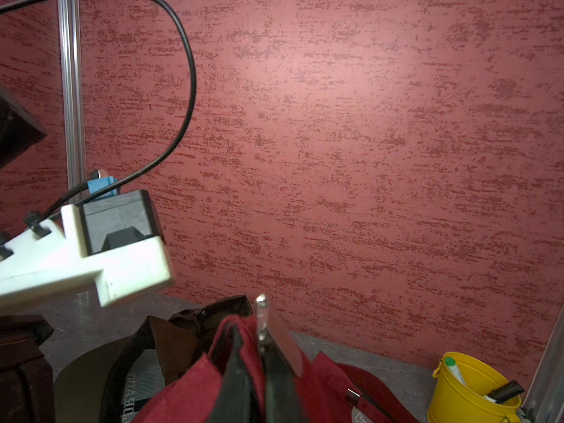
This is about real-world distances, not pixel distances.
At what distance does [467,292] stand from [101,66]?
1016 millimetres

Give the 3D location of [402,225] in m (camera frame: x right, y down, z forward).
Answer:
(0.249, 0.027, 0.529)

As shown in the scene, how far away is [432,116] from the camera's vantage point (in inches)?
18.93

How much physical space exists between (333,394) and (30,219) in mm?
487

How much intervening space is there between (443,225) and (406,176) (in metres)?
0.118

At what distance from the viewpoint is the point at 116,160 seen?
64.0 centimetres

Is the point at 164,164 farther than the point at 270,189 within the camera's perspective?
Yes

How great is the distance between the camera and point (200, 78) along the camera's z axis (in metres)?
0.544

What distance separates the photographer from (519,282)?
0.516m

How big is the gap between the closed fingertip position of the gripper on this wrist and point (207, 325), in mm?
428

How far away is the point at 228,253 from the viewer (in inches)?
24.46

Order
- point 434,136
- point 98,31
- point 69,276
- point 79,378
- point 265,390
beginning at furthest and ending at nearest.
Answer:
point 98,31 → point 434,136 → point 79,378 → point 69,276 → point 265,390

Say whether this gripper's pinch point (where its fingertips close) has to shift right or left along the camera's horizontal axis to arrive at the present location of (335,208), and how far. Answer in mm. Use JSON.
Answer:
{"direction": "right", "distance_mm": 125}

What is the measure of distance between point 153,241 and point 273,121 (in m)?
0.474

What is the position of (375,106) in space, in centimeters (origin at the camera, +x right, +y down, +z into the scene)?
(18.4, -19.6, 49.2)

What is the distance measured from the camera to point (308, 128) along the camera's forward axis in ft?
1.711

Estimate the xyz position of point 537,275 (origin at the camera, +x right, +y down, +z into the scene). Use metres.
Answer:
(0.487, 0.114, 0.509)

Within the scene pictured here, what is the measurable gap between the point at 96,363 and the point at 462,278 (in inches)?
26.97

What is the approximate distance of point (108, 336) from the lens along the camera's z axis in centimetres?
49.8

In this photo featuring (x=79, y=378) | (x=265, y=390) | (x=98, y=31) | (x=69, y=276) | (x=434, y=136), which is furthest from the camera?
(x=98, y=31)

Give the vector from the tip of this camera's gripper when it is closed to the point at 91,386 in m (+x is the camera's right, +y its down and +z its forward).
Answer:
(-0.277, 0.195, 0.237)

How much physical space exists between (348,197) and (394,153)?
122 millimetres

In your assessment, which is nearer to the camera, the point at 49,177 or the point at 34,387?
the point at 34,387

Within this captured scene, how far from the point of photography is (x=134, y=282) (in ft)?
0.322

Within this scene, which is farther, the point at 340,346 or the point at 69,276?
the point at 340,346

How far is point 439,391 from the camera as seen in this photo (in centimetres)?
44.8

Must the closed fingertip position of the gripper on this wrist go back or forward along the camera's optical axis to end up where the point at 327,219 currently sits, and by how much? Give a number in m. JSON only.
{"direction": "forward", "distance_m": 0.457}
